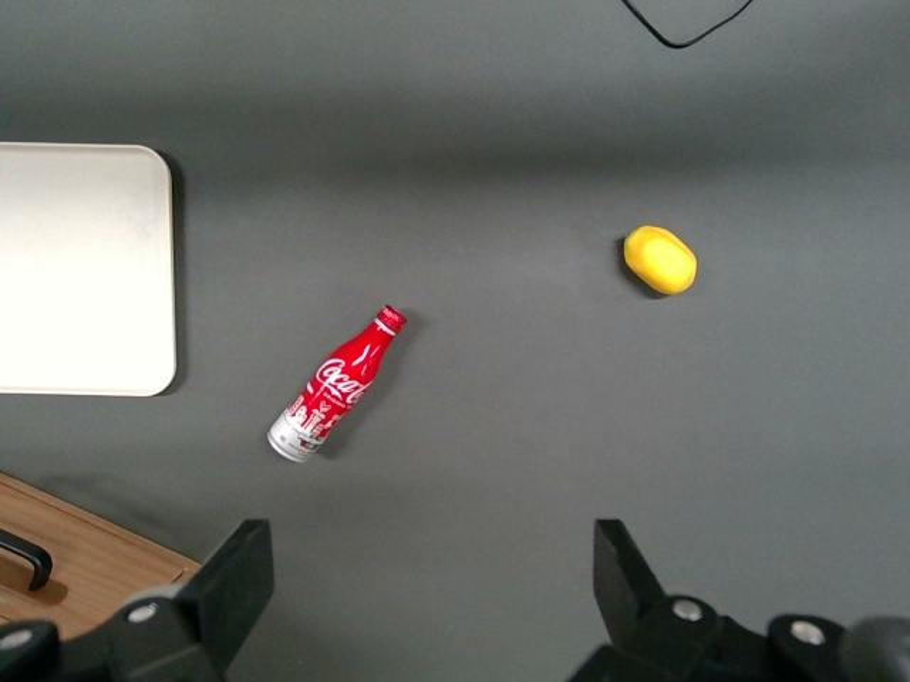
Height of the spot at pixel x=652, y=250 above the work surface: 42 mm
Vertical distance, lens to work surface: 604 mm
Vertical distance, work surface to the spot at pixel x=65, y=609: 128 mm
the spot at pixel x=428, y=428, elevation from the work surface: 0 mm
